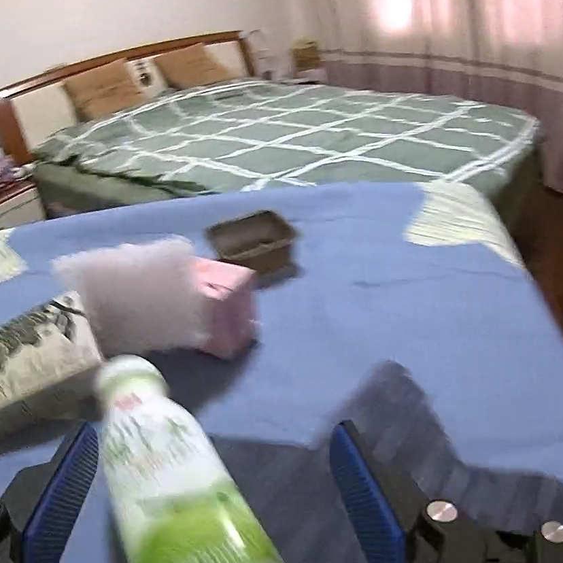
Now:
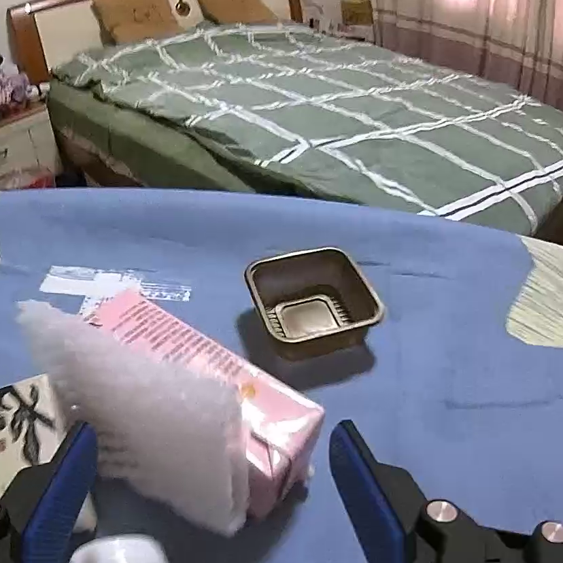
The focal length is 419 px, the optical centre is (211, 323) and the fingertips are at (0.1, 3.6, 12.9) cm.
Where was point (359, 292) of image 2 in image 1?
[284, 231]
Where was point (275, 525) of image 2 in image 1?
[238, 364]
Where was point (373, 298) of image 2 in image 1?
[292, 229]
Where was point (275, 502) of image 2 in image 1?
[232, 338]
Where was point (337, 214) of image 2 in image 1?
[270, 195]
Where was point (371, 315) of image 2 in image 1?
[290, 238]
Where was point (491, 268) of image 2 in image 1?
[393, 206]
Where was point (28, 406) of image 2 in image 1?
[65, 308]
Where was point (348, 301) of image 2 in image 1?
[279, 240]
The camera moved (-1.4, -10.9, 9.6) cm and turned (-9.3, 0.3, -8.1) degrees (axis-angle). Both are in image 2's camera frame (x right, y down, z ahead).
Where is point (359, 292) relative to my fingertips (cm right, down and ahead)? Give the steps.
Match in image 1: (284, 231)
Lens distortion: small
With the camera's turn undone = (284, 231) rotated by (9.3, -0.3, 8.1) degrees = (303, 169)
Shift in y = 169 − 292 = -123 px
Pixels from centre = 169 − 323 = -154 px
Depth = (focal length × move down − pixels from centre × move ahead) / shift = (419 × (-10.9) − (-154) × 9.6) / (-123) = (-4567.1 − (-1478.4)) / (-123) = -3088.7 / (-123) = 25.1 cm
Right of the camera ≈ 9.3 cm
Down from the camera ≈ -1.9 cm
From the fingertips = (right, down, depth) − fingertips = (9.3, -1.9, 25.1) − (0.1, 3.6, 12.9) = (9.2, -5.5, 12.2) cm
Would the fingertips close on that exact spot? no
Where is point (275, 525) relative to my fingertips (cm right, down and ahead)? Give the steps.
Match in image 1: (238, 364)
Lens distortion: too large to triangulate
Depth by eye ≈ 17.8 cm
Right of the camera ≈ 3.0 cm
Down from the camera ≈ 9.4 cm
From the fingertips = (right, down, depth) − fingertips = (3.0, 9.4, 17.8) − (0.1, 3.6, 12.9) = (2.9, 5.8, 4.9) cm
Would the fingertips close on that exact spot? no
